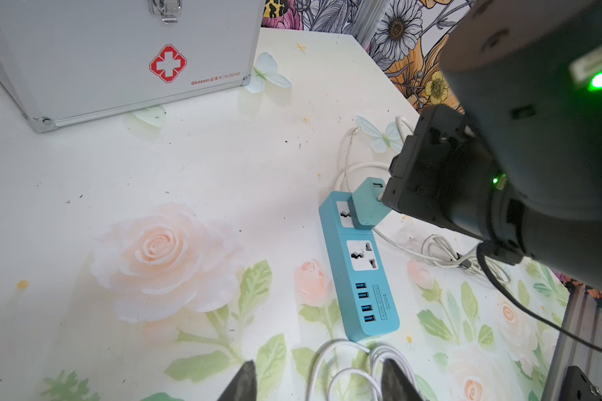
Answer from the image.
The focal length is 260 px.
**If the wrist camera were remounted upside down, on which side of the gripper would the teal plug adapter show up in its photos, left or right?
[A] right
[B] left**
[B]

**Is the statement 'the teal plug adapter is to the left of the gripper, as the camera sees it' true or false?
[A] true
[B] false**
[B]

